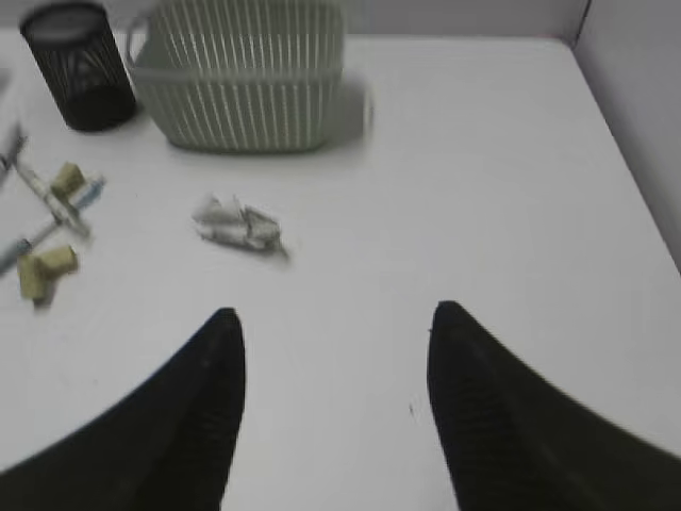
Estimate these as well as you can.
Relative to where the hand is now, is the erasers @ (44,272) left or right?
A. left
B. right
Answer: A
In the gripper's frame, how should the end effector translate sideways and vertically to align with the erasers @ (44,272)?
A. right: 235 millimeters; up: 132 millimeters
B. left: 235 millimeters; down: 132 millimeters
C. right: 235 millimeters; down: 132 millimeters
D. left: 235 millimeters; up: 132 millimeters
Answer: B
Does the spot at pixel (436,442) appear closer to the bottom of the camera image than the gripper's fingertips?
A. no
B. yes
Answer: B
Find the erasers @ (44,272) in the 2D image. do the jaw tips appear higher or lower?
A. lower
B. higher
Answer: A
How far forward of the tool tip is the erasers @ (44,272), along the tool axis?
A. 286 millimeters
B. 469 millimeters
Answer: A
